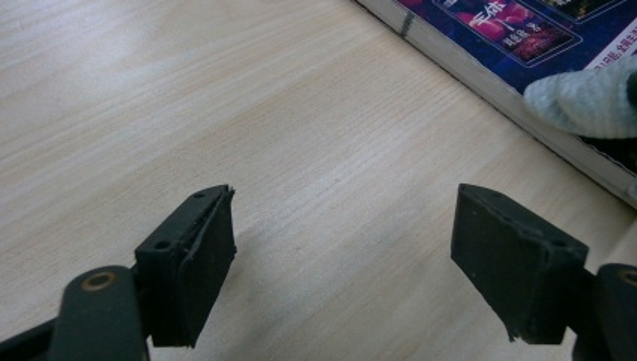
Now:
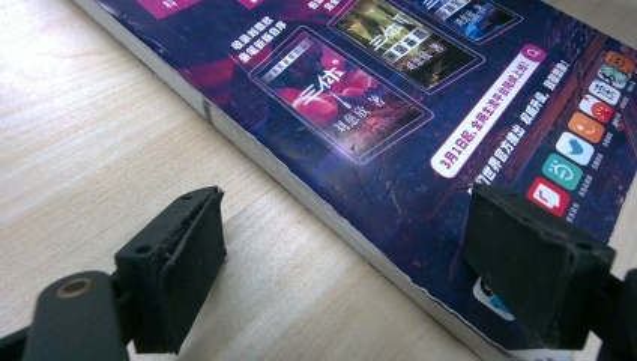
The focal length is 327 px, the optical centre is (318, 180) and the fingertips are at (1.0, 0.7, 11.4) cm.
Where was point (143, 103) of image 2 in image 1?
[349, 20]
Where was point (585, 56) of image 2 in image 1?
out of view
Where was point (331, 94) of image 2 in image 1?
[497, 19]
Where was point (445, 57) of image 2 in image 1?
out of view
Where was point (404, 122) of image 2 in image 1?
[558, 43]
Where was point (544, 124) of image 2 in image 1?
out of view
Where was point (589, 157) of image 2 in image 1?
out of view
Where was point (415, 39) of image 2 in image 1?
out of view
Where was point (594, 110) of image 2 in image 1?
out of view
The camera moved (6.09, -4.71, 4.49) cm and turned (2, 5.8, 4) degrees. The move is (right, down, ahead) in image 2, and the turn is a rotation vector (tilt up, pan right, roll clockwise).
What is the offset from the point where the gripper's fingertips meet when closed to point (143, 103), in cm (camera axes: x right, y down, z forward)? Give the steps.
Same point in image 1: (349, 20)
Lens distortion: small
Without the rotation = (349, 20) rotated by (-2, -5.8, -4) degrees = (305, 34)
Shift in x = 305 - 143 = 162 px
Pixels from centre = 305 - 318 = -13 px
Depth = (focal length * move right - pixels from centre * move ahead) / shift = (327 * 6.09 - (-13) * 4.49) / 162 = (1991.43 - (-58.37)) / 162 = 2049.8 / 162 = 12.7 cm
Right of the camera = (x - centre x) * depth / focal length = (143 - 318) * 12.7 / 327 = -6.8 cm
Down from the camera = (y - centre y) * depth / focal length = (103 - 180) * 12.7 / 327 = -3.0 cm
From the fingertips = (right, down, depth) - fingertips = (-6.8, -3.0, 12.7) - (1.0, 0.7, 11.4) = (-7.8, -3.7, 1.3) cm
Between the fingers? no
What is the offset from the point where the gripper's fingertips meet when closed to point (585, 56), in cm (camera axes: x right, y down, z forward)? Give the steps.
Same point in image 1: out of view, so can't triangulate
Depth by eye ≈ 15.6 cm
Right of the camera = (x - centre x) * depth / focal length = (585 - 318) * 15.6 / 327 = 12.7 cm
Down from the camera = (y - centre y) * depth / focal length = (56 - 180) * 15.6 / 327 = -5.9 cm
From the fingertips = (right, down, depth) - fingertips = (12.7, -5.9, 15.6) - (1.0, 0.7, 11.4) = (11.7, -6.6, 4.2) cm
Between the fingers? no
